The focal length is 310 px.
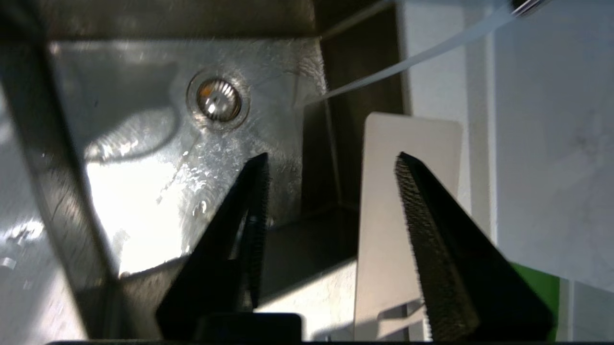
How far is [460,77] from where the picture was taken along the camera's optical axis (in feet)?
1.897

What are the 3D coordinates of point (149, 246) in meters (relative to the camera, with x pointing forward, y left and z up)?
(0.517, 0.268, -0.115)

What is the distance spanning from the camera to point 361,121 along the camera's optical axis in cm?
59.7

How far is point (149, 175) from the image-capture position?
0.510 m

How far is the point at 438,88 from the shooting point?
545mm

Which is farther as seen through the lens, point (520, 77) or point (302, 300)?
point (520, 77)

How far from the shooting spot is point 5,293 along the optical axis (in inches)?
10.04

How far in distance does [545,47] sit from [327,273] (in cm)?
48.9

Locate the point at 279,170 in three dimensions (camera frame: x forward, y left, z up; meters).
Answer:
(0.635, 0.061, 0.013)

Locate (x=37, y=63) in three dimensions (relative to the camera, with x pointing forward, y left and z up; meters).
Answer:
(0.405, 0.360, 0.150)

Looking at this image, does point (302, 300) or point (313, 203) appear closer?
point (302, 300)

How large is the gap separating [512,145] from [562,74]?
135mm

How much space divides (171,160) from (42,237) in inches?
10.41

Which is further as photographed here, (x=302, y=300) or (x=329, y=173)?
(x=329, y=173)

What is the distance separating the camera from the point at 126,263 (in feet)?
1.641

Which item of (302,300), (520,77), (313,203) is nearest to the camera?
(302,300)

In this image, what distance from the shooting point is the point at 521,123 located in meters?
0.543

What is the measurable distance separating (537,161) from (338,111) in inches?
14.53

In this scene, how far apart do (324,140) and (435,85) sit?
0.247 m

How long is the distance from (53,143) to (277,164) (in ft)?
1.173

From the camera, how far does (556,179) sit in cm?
52.6

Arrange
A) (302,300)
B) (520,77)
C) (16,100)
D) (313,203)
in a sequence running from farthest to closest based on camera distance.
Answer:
1. (313,203)
2. (520,77)
3. (302,300)
4. (16,100)

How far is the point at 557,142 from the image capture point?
1.676ft
